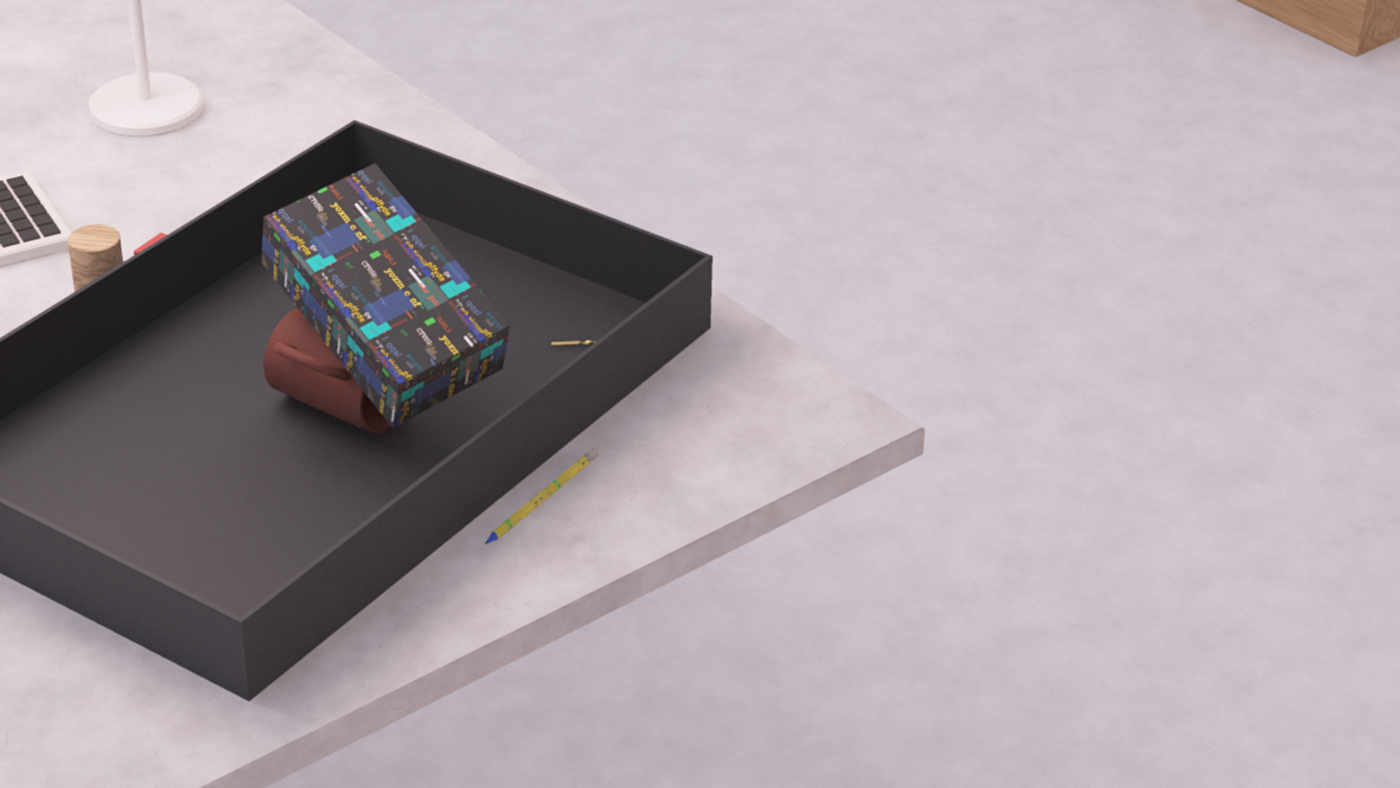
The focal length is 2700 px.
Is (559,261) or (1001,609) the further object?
(1001,609)

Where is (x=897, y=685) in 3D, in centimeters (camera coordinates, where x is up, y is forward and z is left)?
(-32.0, 296.5, -21.7)

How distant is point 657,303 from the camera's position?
2.271m

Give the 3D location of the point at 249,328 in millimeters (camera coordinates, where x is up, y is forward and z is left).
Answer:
(57, 2347, 391)

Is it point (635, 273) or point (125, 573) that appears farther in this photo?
point (635, 273)

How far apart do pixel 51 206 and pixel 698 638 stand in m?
0.917

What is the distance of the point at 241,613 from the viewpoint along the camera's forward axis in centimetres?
203.4

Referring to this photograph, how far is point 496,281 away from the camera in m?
2.416

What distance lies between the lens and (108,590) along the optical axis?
1.994 m

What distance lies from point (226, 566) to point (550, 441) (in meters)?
0.286

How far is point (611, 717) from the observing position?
114.64 inches

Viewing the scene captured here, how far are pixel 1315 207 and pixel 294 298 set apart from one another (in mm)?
2026

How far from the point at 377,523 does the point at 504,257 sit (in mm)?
486

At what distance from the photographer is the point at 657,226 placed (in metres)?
3.735

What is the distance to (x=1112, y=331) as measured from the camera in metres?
3.546

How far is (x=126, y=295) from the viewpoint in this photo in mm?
2309

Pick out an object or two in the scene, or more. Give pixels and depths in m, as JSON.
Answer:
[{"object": "pen", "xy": [543, 495], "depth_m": 2.155}]

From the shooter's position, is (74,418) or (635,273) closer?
(74,418)
